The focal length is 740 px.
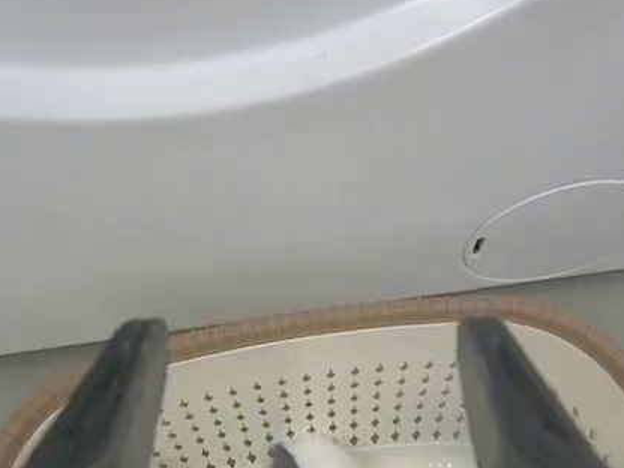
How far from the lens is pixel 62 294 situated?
41.2 cm

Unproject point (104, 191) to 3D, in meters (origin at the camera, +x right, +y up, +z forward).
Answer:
(-0.096, 0.019, 0.338)

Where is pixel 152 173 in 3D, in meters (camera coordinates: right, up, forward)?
(-0.072, 0.026, 0.332)

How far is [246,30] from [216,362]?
0.496 ft

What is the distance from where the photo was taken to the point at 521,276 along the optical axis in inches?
18.69

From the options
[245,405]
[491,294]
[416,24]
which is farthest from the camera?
[491,294]

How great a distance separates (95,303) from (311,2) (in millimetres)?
227

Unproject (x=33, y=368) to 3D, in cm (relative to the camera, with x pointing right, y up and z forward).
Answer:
(-19.0, -9.2, 49.5)

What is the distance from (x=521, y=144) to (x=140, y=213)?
7.29 inches

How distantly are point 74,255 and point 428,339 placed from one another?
186 mm

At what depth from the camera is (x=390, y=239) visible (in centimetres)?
41.1

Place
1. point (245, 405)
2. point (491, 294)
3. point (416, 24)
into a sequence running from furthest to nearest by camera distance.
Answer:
point (491, 294) → point (245, 405) → point (416, 24)

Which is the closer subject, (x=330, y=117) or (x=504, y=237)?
(x=330, y=117)

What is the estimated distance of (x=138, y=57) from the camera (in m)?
0.30

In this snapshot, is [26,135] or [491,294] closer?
[26,135]

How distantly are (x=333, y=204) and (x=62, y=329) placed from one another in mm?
194

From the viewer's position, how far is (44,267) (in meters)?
0.39

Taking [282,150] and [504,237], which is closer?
[282,150]

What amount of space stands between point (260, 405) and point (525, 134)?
19.5 cm

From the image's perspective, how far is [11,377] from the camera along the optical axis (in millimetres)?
494

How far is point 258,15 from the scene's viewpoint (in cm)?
29.2

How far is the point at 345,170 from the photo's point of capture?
1.144 feet

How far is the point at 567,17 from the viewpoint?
287mm
